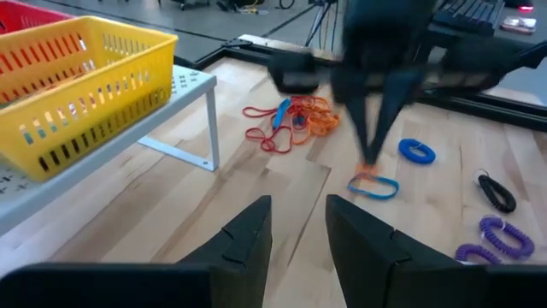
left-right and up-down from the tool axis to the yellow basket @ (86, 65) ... left 195 mm / up 48 mm
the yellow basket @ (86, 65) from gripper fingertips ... 272 mm
